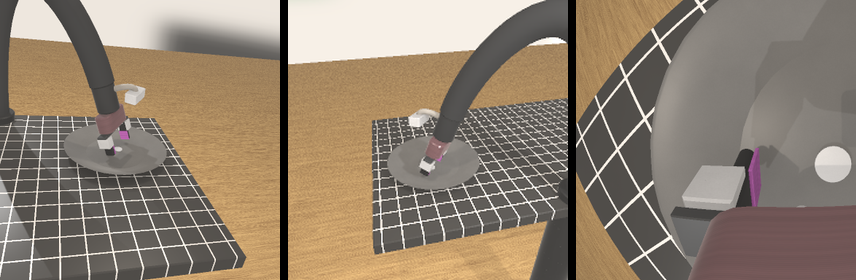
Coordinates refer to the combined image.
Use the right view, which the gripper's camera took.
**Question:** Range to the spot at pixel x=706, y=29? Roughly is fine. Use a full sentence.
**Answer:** From where the picture was taken, the spot at pixel x=706, y=29 is about 5 inches away.

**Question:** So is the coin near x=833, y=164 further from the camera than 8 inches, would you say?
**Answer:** No

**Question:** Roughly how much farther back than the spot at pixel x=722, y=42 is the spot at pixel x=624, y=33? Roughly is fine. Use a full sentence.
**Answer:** Taking the spot at pixel x=722, y=42 as the reference, the spot at pixel x=624, y=33 is farther away by 35 inches.

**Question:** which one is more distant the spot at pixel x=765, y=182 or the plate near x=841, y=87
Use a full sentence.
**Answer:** Measured from the camera, the farther of the spot at pixel x=765, y=182 and the plate near x=841, y=87 is the spot at pixel x=765, y=182.

